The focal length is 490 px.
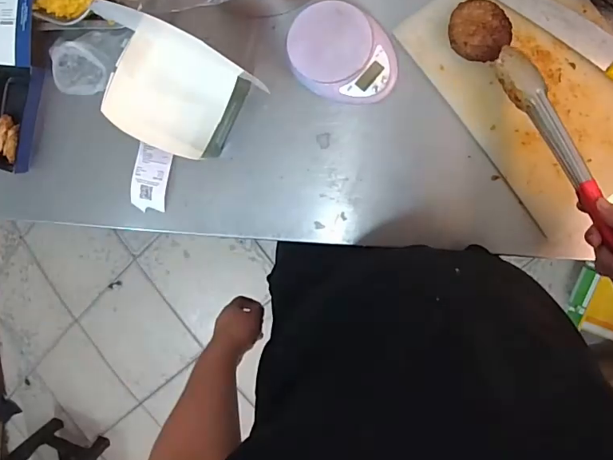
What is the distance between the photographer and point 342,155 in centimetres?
64.1

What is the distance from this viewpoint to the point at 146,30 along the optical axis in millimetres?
611

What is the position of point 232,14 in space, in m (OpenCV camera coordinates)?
(-0.117, -0.310, 0.662)

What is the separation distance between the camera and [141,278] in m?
1.709

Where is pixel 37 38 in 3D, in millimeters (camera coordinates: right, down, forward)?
(-448, -299, 665)

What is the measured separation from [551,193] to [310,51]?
1.186ft

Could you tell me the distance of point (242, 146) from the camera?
67.0 centimetres

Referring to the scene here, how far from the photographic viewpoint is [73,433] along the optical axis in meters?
1.936

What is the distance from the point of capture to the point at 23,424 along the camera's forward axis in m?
2.027

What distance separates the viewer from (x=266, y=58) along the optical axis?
2.118 ft

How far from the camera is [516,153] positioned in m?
0.584

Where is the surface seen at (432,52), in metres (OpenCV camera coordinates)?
(0.154, -0.228, 0.584)

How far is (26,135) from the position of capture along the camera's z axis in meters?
0.714

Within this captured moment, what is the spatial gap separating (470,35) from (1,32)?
735 millimetres
